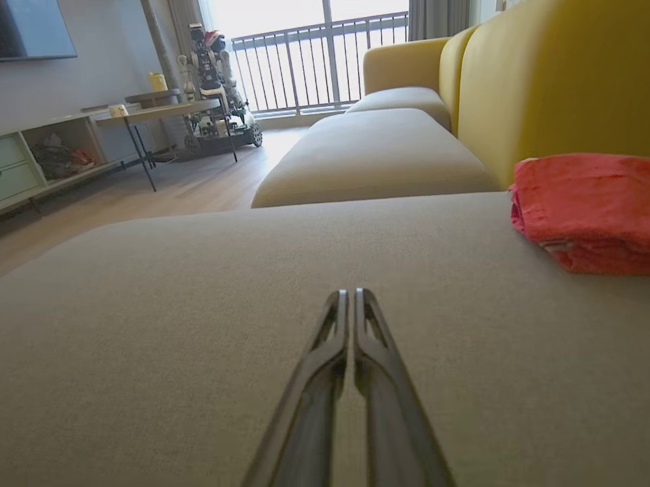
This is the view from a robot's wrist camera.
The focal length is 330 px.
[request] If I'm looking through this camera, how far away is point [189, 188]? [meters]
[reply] ~2.3 metres
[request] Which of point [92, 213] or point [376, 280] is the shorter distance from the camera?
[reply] Point [376, 280]
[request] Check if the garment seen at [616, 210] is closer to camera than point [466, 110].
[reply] Yes
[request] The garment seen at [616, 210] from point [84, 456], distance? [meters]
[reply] ~0.4 metres
